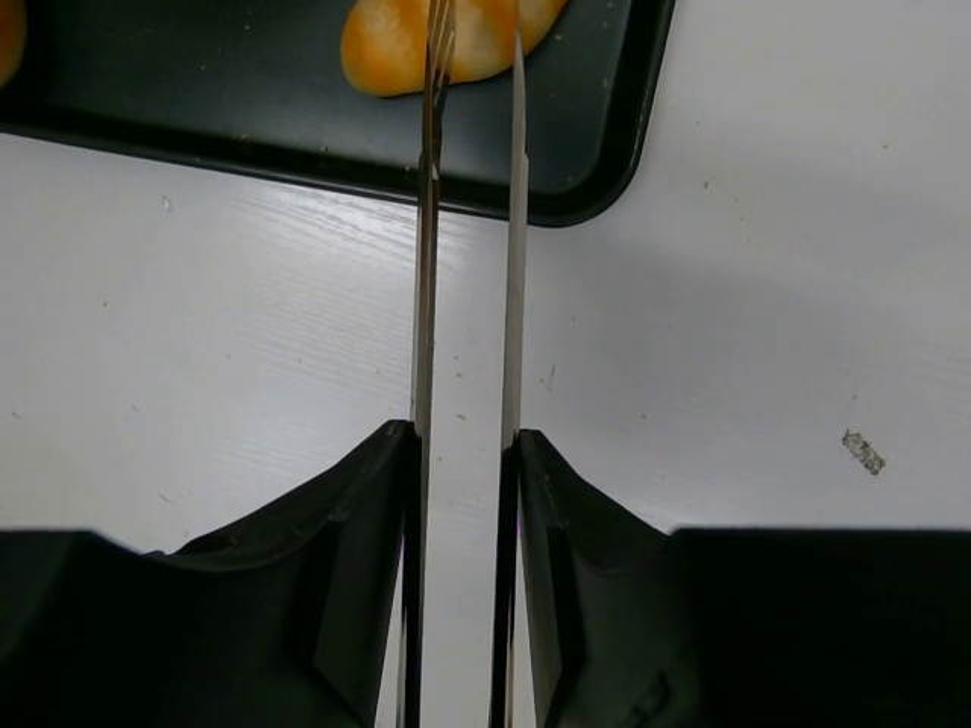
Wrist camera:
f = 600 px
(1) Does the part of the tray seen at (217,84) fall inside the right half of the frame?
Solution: no
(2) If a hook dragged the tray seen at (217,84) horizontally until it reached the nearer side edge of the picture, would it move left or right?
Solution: left
